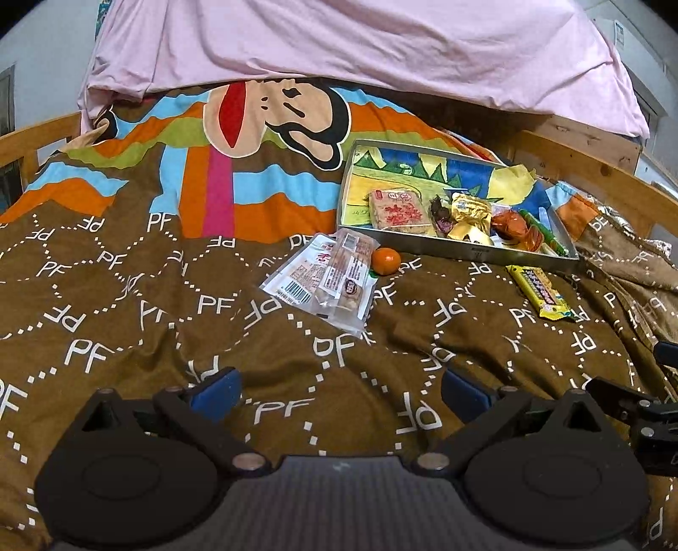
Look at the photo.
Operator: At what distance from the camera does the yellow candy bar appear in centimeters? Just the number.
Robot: 31.1
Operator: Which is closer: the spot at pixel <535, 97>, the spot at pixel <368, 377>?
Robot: spot at pixel <368, 377>
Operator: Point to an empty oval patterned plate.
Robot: Can't see any empty oval patterned plate
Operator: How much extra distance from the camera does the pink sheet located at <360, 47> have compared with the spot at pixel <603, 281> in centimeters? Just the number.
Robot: 22.4
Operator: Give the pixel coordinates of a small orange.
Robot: <386, 260>
